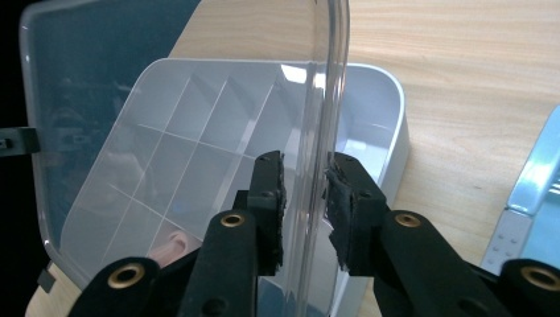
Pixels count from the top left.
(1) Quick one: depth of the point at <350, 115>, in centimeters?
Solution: 25.1
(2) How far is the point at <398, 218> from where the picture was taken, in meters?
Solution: 0.073
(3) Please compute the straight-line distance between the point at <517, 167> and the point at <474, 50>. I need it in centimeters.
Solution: 10.6
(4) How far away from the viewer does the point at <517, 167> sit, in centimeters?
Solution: 19.8
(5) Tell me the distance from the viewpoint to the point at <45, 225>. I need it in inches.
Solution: 11.6
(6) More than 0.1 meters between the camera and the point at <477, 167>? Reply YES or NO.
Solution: YES
